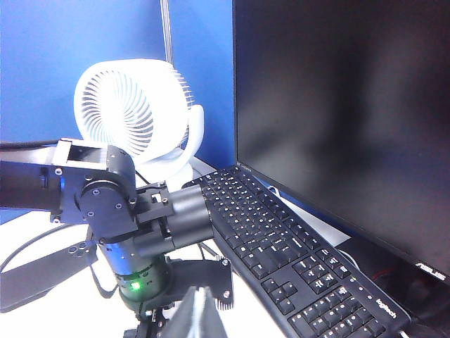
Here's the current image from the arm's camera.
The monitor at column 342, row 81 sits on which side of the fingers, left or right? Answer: Right
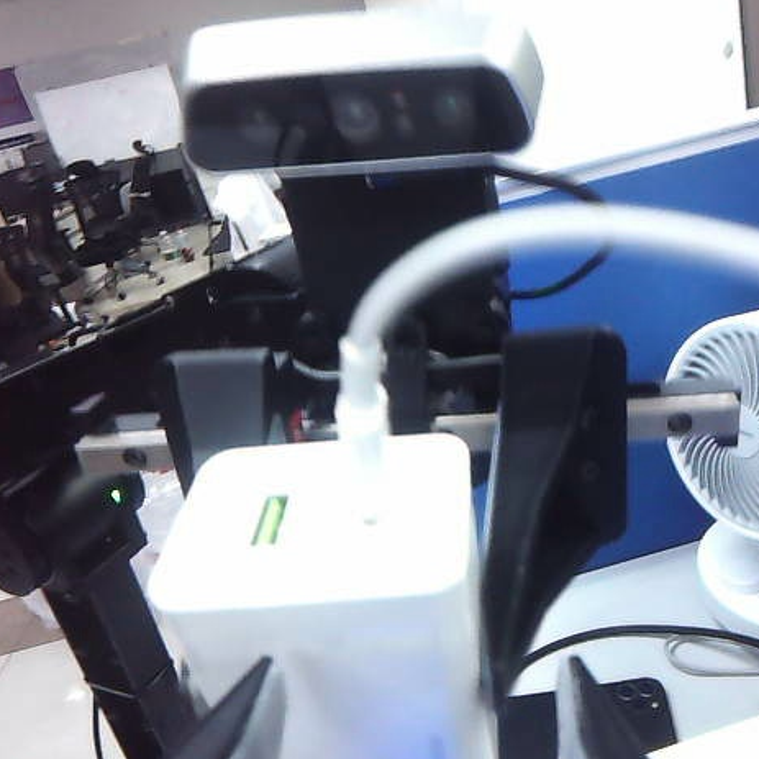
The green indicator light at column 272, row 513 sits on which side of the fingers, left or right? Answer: Left
